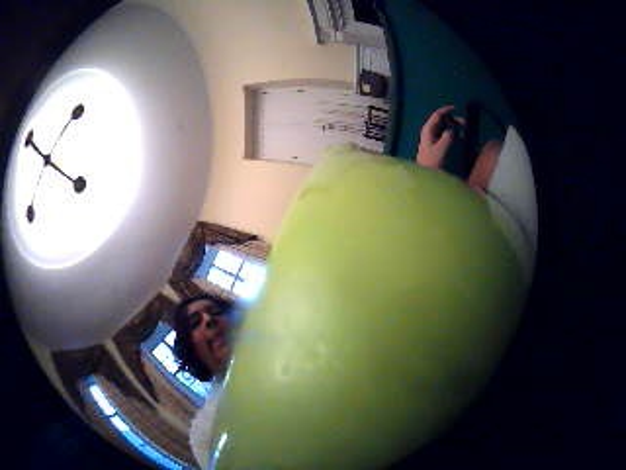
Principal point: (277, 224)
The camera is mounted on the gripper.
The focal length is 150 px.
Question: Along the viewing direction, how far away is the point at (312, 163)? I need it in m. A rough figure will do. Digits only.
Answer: 2.6

